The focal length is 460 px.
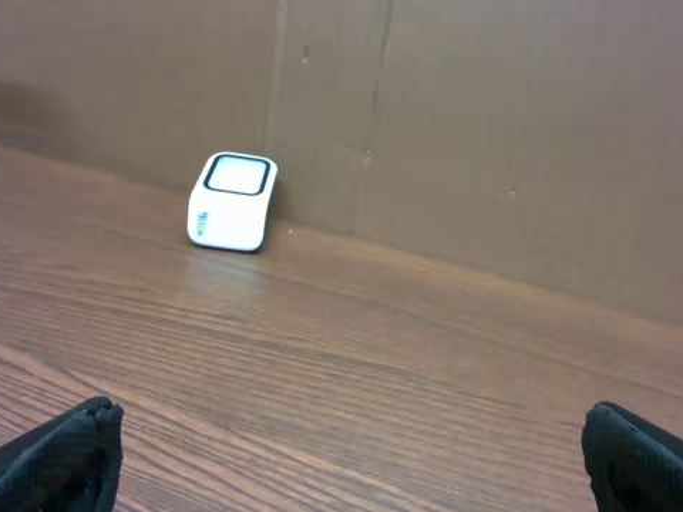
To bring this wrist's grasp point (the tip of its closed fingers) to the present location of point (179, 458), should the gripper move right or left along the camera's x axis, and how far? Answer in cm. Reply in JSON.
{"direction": "left", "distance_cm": 10.7}

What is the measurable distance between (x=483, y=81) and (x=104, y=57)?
0.54m

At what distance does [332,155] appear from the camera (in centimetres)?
62.9

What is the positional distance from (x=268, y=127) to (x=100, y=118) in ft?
0.95

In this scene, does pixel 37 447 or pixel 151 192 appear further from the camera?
pixel 151 192

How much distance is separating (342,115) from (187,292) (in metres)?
0.30

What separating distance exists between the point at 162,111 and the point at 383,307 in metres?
0.45

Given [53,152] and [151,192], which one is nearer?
[151,192]

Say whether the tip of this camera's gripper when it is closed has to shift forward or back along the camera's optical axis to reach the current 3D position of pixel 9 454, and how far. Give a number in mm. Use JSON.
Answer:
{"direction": "back", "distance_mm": 24}

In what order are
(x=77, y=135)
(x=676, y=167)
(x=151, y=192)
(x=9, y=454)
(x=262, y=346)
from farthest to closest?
(x=77, y=135) > (x=151, y=192) > (x=676, y=167) > (x=262, y=346) > (x=9, y=454)

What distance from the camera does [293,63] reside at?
1.962 ft

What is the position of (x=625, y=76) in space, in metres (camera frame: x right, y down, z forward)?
(0.312, -0.198, 0.488)

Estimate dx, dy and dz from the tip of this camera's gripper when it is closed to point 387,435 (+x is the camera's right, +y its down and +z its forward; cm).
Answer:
(3.0, 9.8, 24.3)

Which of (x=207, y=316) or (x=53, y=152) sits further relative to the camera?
(x=53, y=152)

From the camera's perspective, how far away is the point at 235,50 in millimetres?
617

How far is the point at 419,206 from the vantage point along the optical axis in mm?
618

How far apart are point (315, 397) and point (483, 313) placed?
0.24 metres

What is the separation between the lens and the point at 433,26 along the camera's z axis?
530 millimetres

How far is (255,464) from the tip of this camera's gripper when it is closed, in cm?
23.8

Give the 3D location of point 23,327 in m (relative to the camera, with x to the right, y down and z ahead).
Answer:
(-0.260, 0.059, 0.388)

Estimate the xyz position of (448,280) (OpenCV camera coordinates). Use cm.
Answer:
(13.6, 3.2, 58.0)

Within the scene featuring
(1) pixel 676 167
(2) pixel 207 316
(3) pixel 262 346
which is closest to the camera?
(3) pixel 262 346

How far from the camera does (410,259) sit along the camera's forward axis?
620 mm

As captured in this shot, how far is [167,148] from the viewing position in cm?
70.9

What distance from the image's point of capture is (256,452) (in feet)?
1.01

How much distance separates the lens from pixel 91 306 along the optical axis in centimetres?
42.6

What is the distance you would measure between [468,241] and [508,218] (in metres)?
0.06
